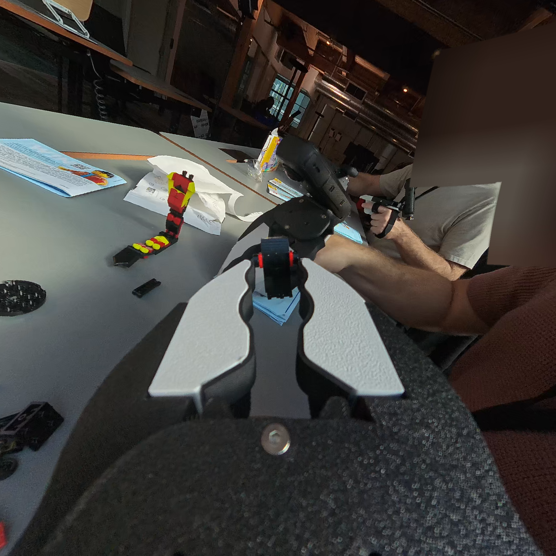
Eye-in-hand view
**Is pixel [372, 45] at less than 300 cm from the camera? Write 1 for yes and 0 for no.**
0

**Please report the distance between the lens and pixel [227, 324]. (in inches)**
3.2

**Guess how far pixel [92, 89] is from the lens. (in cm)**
161.7

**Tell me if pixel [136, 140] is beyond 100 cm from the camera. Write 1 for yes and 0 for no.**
0

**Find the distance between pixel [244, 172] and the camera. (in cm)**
82.4

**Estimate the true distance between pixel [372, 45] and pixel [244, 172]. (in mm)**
4726

